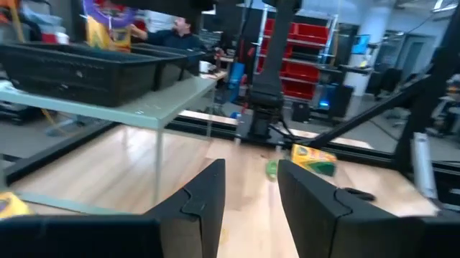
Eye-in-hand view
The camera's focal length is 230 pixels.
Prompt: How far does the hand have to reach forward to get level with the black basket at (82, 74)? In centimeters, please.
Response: 15.5

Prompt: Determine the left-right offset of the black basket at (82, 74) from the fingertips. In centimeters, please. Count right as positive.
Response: -17.0

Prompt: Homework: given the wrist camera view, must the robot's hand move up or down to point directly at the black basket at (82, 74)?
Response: up

